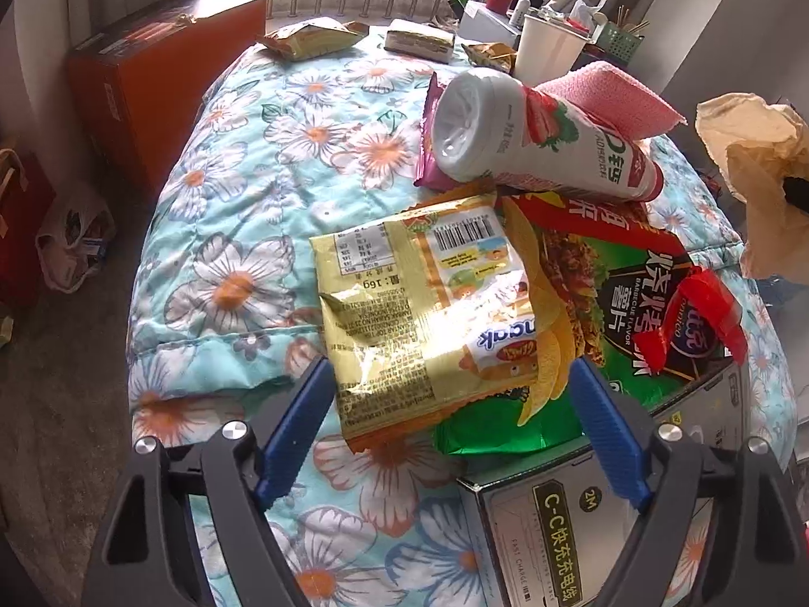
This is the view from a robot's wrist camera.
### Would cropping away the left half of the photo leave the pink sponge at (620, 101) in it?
yes

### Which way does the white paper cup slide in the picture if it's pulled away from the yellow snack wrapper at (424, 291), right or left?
right

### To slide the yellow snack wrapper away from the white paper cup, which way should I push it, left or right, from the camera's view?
left

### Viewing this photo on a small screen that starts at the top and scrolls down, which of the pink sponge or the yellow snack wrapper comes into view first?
the pink sponge

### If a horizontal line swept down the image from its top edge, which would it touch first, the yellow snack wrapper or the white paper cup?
the white paper cup

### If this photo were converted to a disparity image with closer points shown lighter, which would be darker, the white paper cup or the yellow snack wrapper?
the white paper cup

